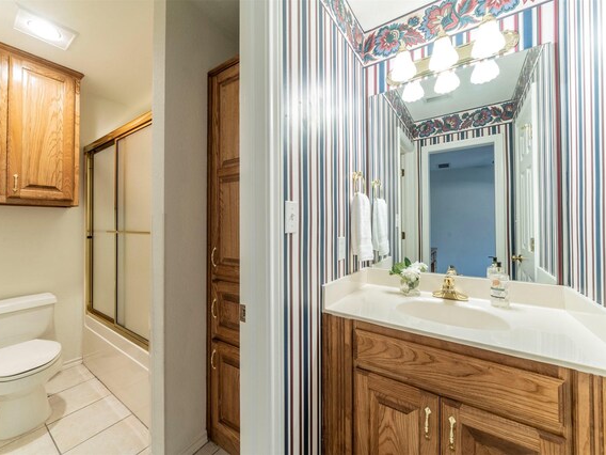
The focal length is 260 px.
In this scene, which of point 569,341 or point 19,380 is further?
point 19,380

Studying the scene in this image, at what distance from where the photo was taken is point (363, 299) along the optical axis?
1273 millimetres

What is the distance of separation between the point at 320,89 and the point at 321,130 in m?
0.19

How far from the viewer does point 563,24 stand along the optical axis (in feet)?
3.47

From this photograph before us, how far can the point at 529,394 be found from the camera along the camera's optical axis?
2.40 ft

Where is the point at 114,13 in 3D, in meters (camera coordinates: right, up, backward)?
(-1.04, 1.18, -1.45)

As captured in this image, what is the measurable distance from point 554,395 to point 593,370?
5.0 inches

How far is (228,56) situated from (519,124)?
168cm

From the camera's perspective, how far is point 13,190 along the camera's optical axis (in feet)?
5.69

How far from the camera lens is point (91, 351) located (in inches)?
87.1

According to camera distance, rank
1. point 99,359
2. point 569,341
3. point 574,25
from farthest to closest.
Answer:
1. point 99,359
2. point 574,25
3. point 569,341

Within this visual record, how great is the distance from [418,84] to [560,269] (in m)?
1.17

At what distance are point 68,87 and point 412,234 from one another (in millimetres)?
2711

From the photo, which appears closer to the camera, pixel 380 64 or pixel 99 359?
pixel 380 64

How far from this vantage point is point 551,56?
111 cm

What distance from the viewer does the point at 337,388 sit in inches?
42.7

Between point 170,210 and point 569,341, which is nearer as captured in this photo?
point 569,341

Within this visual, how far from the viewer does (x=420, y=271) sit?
4.65ft

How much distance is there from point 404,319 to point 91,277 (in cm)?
264

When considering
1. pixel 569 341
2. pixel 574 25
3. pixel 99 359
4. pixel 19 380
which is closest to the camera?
pixel 569 341

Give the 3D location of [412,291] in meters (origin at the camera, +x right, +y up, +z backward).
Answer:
(0.59, -0.34, -1.36)

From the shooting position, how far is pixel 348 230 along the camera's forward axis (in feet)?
4.44

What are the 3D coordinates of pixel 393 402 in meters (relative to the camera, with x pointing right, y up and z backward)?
(0.35, -0.66, -0.96)
